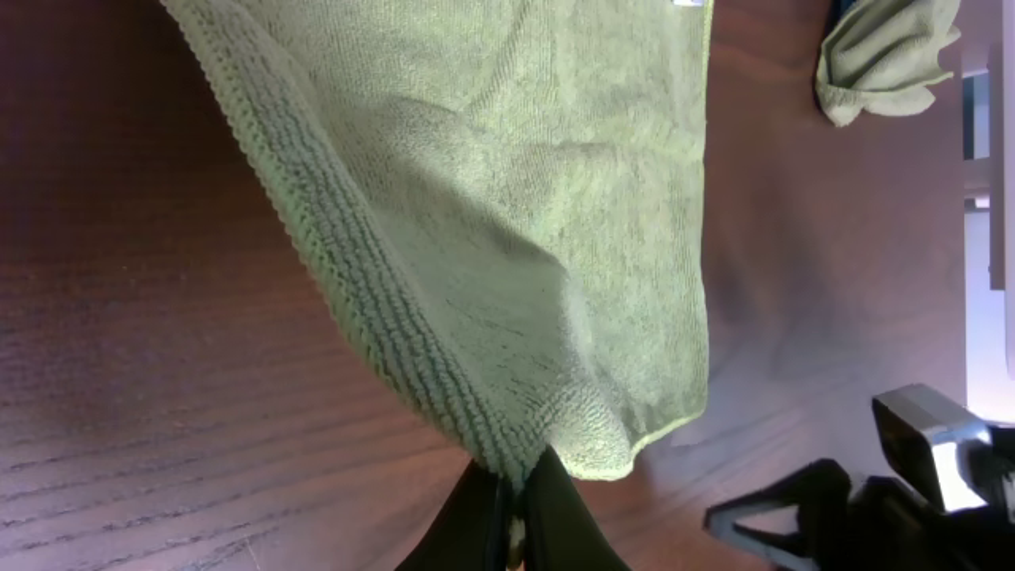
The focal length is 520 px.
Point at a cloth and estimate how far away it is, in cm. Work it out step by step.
Pixel: (885, 42)
Opposite edges: (819, 63), (938, 63)
Size in the image = 938 - 819 = 119 px
Real size ≈ 9.8 cm
Distance from the camera = focal length × real size / size in the image = 520 × 9.8 / 119 = 42.8 cm
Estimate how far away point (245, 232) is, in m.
0.17
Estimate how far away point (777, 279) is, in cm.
40.1
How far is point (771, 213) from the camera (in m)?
0.39
